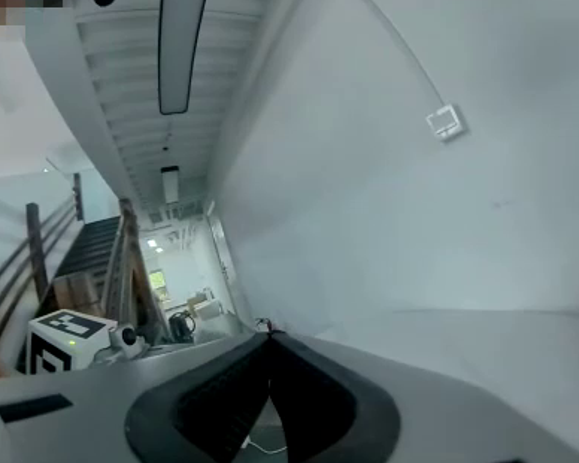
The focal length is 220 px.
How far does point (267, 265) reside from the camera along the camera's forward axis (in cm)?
201.4

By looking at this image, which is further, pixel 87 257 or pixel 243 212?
pixel 87 257

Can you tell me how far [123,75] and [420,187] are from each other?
1.900 meters

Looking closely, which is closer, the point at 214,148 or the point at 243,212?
the point at 243,212

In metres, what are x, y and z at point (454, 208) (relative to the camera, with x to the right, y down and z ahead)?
(0.505, -0.064, 0.607)

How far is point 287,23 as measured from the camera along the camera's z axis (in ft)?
3.056

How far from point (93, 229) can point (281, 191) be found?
406.7cm

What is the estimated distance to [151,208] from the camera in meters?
3.638

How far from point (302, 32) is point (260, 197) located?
1.202 m

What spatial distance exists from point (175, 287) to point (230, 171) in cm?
288.9

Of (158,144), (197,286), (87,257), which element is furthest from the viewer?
(197,286)

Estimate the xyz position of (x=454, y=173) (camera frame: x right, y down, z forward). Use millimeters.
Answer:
(492, -163, 579)

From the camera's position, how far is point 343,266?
1135 millimetres

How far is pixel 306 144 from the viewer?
1.129 metres

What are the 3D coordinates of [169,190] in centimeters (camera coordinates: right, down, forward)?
(-153.4, -51.5, 261.1)

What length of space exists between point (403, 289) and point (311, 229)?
618 mm

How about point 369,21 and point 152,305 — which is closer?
point 369,21

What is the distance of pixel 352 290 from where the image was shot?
112.1 cm

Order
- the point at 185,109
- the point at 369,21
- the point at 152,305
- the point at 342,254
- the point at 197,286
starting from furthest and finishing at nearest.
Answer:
the point at 197,286 → the point at 152,305 → the point at 185,109 → the point at 342,254 → the point at 369,21

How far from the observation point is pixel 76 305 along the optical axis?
739 mm

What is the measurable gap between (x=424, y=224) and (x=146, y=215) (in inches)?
169.02

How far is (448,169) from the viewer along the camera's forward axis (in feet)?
1.938

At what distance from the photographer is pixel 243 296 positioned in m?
3.056
